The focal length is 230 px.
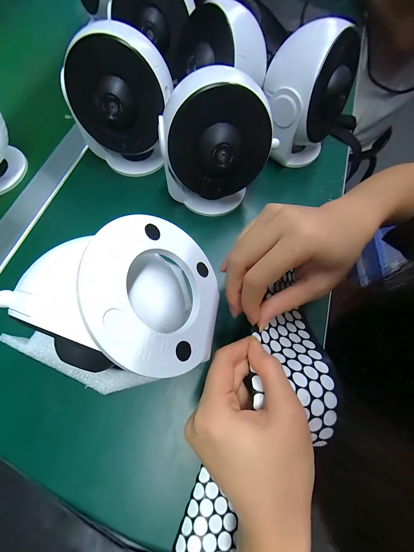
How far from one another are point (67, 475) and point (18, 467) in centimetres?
3.9

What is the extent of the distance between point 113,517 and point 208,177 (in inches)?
12.02

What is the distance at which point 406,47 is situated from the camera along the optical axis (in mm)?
466

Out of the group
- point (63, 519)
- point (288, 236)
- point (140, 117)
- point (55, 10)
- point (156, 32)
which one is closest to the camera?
point (288, 236)

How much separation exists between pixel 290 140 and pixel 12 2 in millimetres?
748

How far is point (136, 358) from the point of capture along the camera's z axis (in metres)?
0.099

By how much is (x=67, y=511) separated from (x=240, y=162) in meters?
0.326

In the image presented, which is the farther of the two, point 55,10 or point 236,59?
point 55,10

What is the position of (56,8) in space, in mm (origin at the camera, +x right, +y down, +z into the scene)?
(-338, -603, 516)

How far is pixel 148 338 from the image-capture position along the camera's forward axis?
0.107 m

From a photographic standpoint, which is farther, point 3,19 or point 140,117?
point 3,19

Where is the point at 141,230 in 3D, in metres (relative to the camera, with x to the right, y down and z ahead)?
(-0.035, -0.025, 0.124)

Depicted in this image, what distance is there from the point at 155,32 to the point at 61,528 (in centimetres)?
48.3

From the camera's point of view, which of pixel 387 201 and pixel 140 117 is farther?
pixel 140 117

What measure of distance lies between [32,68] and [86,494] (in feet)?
3.072

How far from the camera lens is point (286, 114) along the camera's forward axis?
244 mm

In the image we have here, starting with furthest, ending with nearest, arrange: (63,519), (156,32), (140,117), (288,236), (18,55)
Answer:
(18,55), (156,32), (140,117), (63,519), (288,236)

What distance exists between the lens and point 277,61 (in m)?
0.241

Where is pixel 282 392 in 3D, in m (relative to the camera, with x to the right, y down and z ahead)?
(0.043, 0.066, 0.130)

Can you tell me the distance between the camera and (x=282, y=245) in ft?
0.447

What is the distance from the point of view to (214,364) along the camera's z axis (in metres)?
0.145

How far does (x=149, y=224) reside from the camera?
0.128 m

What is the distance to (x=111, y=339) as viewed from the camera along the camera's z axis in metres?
0.095
